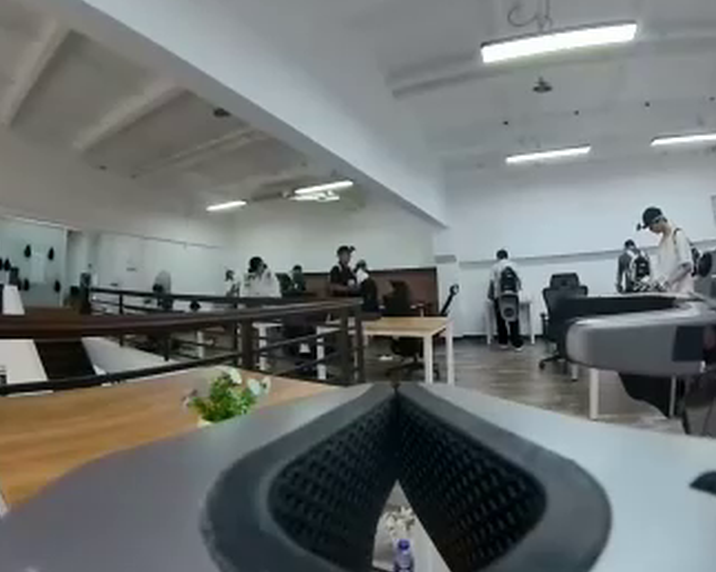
Guess how far pixel x=699, y=100 is from the lens. Round it. Say it as you would aloud.
two hundred eighty-six centimetres
Please tell me the depth of the flower @ x=224, y=397 as seen from the camera. Round it. Say it as you would aloud.
sixty-nine centimetres
Q: distance between pixel x=694, y=158 and pixel x=304, y=174? Round it. Say it as you would aloud.
seven hundred thirty-three centimetres
